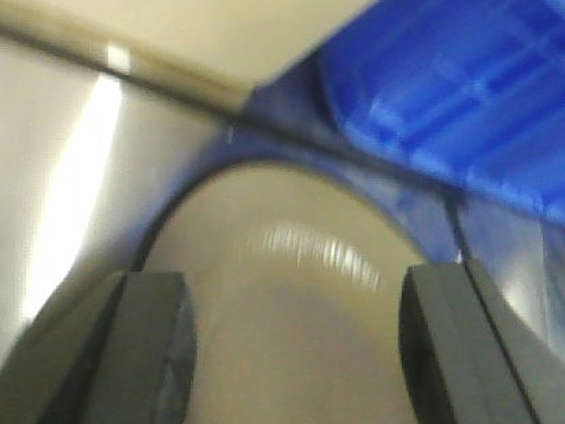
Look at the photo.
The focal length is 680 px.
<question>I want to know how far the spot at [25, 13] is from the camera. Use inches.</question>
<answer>13.1 inches</answer>
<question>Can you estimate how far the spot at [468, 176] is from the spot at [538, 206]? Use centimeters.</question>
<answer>11.4 centimeters</answer>
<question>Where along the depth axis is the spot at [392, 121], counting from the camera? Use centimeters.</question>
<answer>46.3 centimeters</answer>
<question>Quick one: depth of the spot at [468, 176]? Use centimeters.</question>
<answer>55.6 centimeters</answer>
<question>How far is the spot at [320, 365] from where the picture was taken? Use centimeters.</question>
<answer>30.0 centimeters</answer>
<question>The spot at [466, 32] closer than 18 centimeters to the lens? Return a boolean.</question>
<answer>false</answer>
